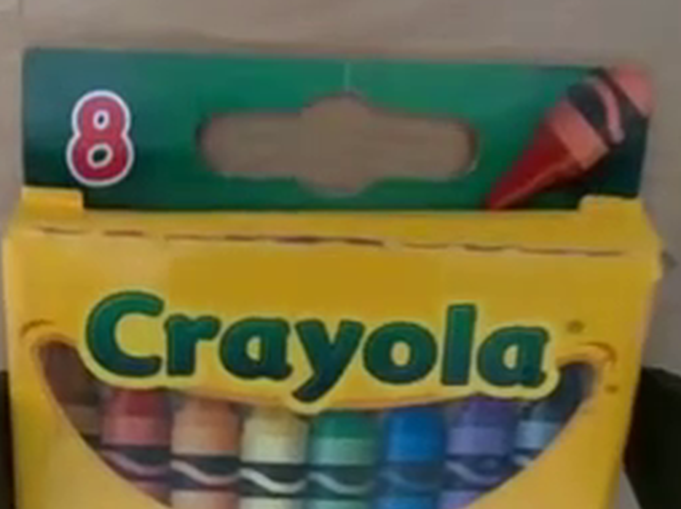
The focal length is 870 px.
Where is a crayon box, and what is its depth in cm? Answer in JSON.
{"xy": [323, 365], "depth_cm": 9.5}
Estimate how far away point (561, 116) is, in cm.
9.6
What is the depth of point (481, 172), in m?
0.098
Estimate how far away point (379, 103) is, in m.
0.095
